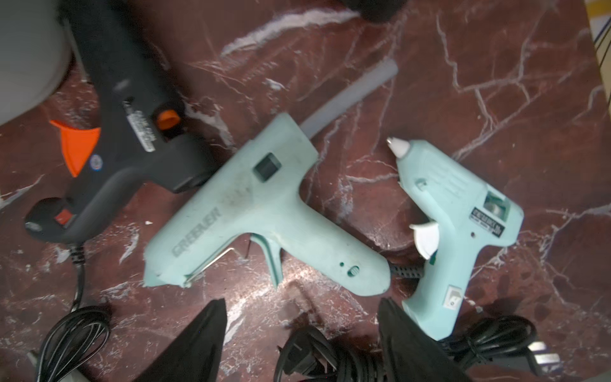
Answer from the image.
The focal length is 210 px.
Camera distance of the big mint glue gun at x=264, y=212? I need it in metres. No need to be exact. About 0.15 m
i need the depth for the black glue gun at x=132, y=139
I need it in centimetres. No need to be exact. About 14 cm
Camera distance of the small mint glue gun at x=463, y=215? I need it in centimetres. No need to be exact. About 15 cm
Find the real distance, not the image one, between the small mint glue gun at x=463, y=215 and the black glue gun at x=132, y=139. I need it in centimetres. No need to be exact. About 23 cm
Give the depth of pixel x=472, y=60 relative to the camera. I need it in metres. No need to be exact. About 0.16 m
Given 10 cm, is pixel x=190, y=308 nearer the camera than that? No
